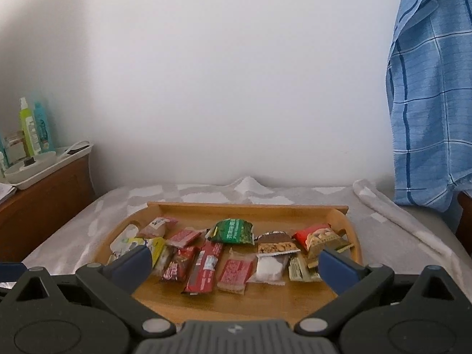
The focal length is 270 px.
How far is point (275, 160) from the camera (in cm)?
64.0
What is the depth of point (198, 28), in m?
0.546
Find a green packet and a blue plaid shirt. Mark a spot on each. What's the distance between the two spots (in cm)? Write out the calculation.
Green packet: pixel (230, 231), depth ≈ 38.9 cm
Blue plaid shirt: pixel (456, 79), depth ≈ 35.7 cm
Offset in the image plane ≈ 50.8 cm
Depth offset = 38.9 - 35.7 = 3.2 cm
Straight-line distance = √(offset in the image plane² + depth offset²) = √(50.8² + 3.2²) = 50.9 cm
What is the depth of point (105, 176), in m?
0.769
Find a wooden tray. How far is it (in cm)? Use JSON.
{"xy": [292, 301], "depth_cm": 28.1}
